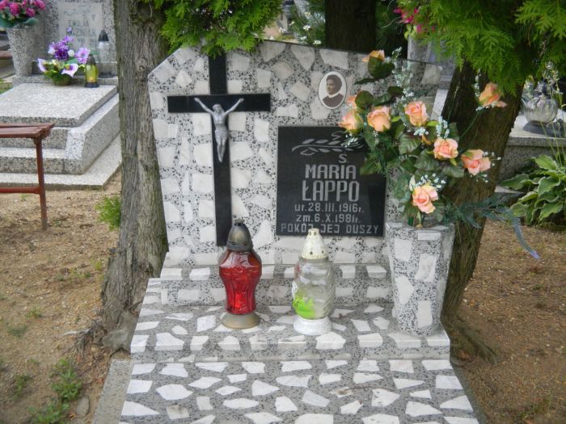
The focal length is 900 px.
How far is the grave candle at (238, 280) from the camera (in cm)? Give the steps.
Edge pixels: (240, 218), (240, 329)
Actual size ≈ 30.0 cm
Size in pixels = 329 − 218 = 111 px
Distance = focal length × actual size / size in pixels = 900 × 30.0 / 111 = 243.2 cm
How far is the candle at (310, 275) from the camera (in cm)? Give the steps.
Edge pixels: (313, 228), (313, 335)
Actual size ≈ 28.7 cm
Size in pixels = 335 − 228 = 107 px
Distance = focal length × actual size / size in pixels = 900 × 28.7 / 107 = 241.4 cm
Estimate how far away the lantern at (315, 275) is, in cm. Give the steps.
Edge pixels: (313, 228), (313, 335)
Actual size ≈ 28.7 cm
Size in pixels = 335 − 228 = 107 px
Distance = focal length × actual size / size in pixels = 900 × 28.7 / 107 = 241.4 cm
